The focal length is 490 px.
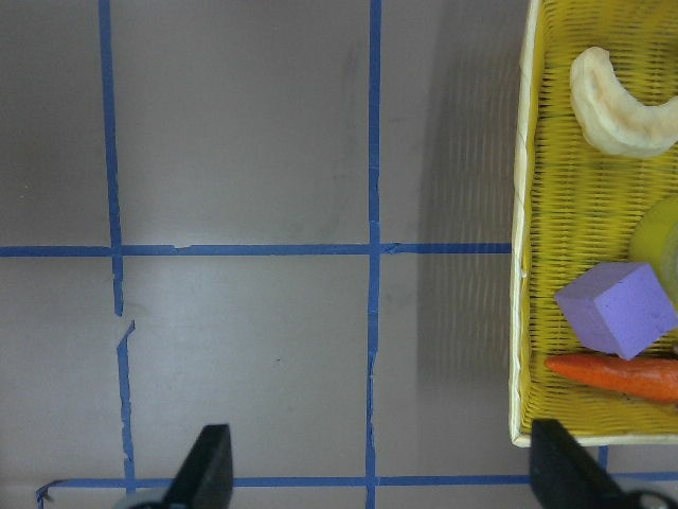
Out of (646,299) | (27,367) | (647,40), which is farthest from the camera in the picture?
(27,367)

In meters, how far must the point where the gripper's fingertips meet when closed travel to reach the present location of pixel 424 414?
0.35

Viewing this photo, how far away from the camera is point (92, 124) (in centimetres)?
45.1

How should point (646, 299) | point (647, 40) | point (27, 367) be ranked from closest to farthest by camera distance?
point (646, 299)
point (647, 40)
point (27, 367)

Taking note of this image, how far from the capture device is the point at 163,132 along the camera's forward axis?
17.79 inches

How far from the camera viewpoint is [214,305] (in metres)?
0.47

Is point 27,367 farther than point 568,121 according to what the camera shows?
Yes

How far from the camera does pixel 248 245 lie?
46.7cm

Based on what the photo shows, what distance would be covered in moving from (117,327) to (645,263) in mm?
480

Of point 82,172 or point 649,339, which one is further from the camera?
point 82,172

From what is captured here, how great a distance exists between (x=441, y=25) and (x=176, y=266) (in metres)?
0.33

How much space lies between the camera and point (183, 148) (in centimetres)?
45.4

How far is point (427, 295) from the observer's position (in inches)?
18.69

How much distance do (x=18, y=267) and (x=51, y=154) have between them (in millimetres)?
114

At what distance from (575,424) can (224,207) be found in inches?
14.60

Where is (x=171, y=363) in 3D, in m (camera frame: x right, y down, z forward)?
(-0.166, 0.105, 0.483)

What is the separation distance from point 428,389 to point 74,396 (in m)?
0.35

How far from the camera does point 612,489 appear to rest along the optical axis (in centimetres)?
11.1

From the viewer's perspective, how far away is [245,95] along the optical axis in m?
0.45

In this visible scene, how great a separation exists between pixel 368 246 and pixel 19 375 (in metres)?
0.37

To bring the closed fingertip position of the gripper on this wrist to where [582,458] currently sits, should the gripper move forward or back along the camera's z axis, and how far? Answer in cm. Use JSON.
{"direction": "back", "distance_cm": 4.0}

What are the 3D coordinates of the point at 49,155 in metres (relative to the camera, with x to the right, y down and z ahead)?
(-0.270, -0.094, 0.455)

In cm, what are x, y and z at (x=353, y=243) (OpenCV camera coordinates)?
(1.2, -1.2, 46.7)

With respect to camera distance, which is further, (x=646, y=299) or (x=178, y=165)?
(x=178, y=165)

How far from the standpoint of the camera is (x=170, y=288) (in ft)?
1.55

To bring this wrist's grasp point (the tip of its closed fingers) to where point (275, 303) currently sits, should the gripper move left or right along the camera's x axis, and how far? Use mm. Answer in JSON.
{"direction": "left", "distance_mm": 74}

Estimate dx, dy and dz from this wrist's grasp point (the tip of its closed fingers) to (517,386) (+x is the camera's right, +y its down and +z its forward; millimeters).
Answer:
(135, 51, 249)
